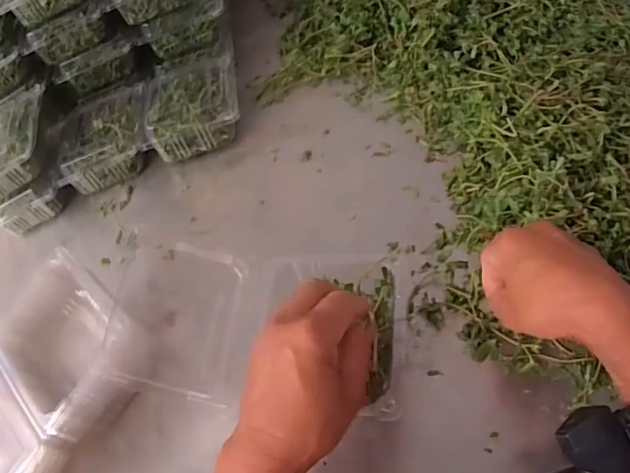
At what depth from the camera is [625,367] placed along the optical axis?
0.254m

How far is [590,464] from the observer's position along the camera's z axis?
9.91 inches

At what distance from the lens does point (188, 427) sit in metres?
0.425

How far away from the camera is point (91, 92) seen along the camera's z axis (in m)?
0.652

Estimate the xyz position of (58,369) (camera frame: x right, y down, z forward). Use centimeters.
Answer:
(-23.6, 11.0, 43.9)

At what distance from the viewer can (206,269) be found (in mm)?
509

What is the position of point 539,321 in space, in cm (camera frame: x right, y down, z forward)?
(13.1, 4.7, 29.4)

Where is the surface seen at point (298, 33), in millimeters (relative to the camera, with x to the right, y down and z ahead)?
(-27, -274, 690)

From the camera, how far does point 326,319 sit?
31.0cm

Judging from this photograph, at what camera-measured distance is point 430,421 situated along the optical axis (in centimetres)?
37.9

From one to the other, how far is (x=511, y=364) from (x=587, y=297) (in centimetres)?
13.0

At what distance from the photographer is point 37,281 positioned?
453mm

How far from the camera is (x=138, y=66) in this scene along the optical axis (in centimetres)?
65.2
